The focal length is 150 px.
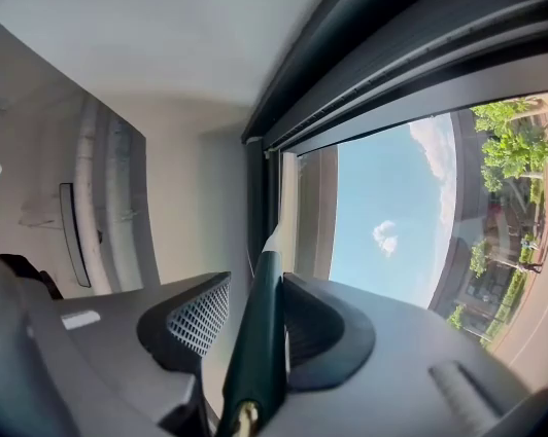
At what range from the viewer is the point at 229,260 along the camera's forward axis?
42.7 cm

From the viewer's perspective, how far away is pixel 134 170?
0.454 meters

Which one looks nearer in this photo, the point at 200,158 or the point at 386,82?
the point at 386,82

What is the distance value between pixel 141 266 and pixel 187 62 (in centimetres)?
74.3

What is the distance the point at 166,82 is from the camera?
0.122 m

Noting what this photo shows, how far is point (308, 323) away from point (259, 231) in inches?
9.62

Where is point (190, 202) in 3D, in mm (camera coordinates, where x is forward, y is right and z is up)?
(362, -213, 39)

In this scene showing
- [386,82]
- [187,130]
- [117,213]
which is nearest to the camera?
[386,82]

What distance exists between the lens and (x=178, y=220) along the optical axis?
0.362 metres

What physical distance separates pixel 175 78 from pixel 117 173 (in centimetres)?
58.8

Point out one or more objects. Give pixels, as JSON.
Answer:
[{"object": "dark green handle", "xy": [260, 336]}]

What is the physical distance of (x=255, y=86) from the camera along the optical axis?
0.152 meters

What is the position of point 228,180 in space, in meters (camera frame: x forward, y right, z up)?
(0.384, -0.118, 0.098)

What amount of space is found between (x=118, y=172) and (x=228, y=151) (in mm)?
495

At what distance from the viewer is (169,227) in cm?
35.7

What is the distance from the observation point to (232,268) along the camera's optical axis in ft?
1.422

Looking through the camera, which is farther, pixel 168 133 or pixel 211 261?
pixel 211 261

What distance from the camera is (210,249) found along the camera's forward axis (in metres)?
0.404
